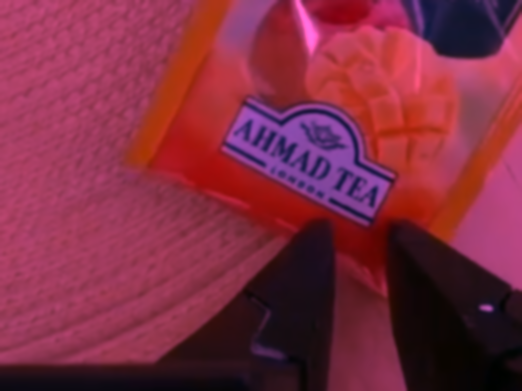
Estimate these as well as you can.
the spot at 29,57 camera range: 13.3 cm
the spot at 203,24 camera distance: 10.5 cm
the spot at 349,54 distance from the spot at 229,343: 5.9 cm
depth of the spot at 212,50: 10.5 cm
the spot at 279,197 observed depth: 10.8 cm
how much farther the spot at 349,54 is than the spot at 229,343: 3.6 cm
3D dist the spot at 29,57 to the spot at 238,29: 5.8 cm
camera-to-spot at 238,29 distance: 10.3 cm
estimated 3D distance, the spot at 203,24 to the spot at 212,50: 0.5 cm
